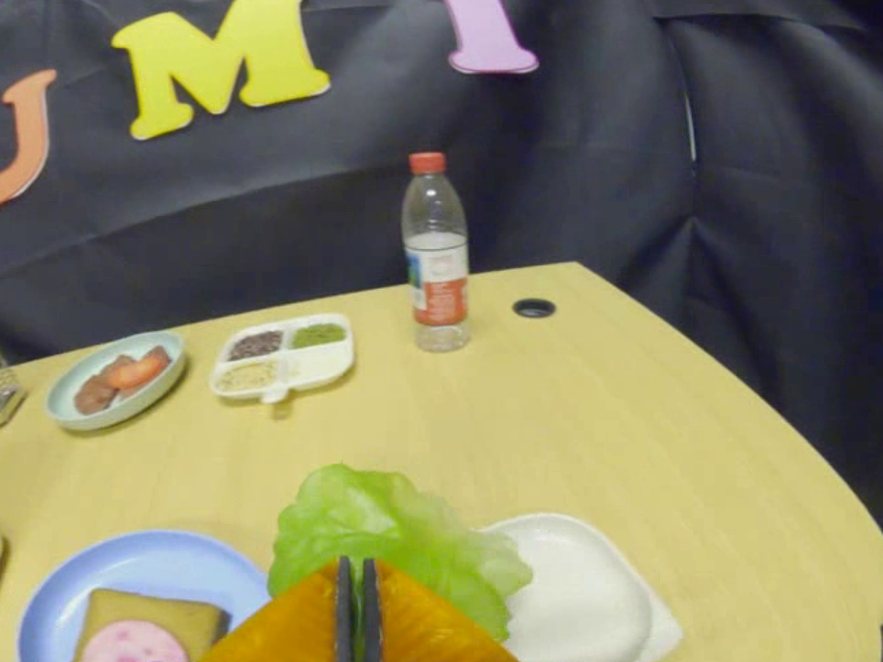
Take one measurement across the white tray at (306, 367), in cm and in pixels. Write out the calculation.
True span ≈ 16.6 cm
Edge pixels: (211, 372), (353, 348)
Span in pixels = √((353 − 211)² + (372 − 348)²) = 144 px
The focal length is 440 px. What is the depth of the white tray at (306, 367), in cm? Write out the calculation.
Distance from the camera = focal length × true span / span in pixels = 440 × 16.6 / 144 = 50.7 cm
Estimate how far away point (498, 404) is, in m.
0.393
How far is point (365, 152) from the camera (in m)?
0.658
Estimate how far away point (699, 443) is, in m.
0.295
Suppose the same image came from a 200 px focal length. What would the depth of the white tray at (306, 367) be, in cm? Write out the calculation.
Distance from the camera = focal length × true span / span in pixels = 200 × 16.6 / 144 = 23.1 cm
